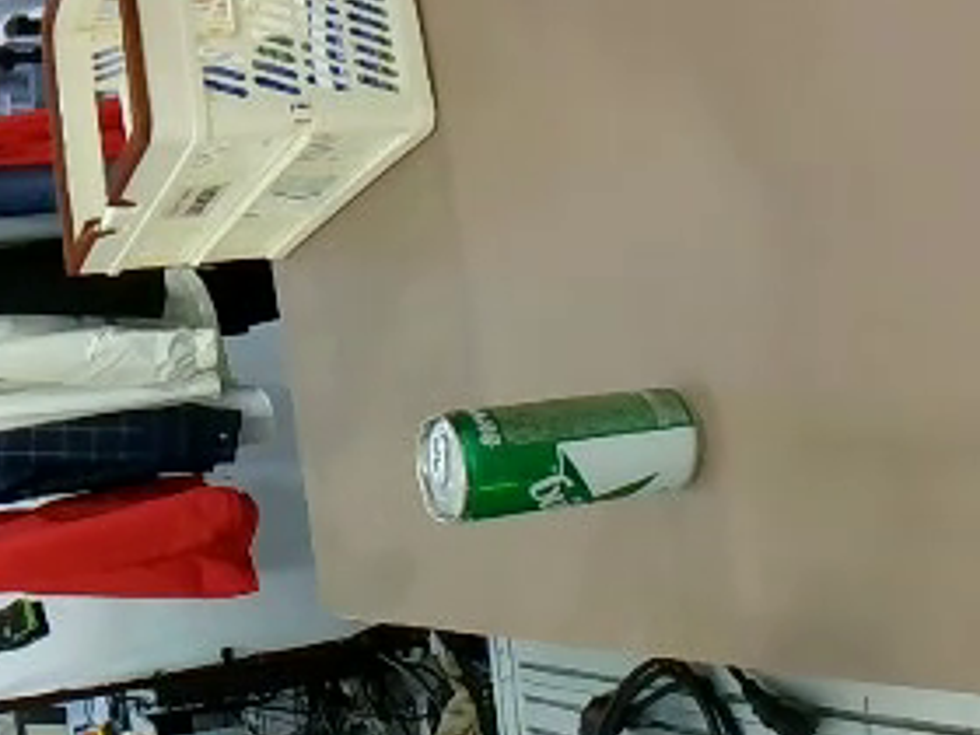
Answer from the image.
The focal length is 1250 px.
the can len (inches): 5.5
the can span across (inches): 2.0
viewer distance to the can (inches): 22.3
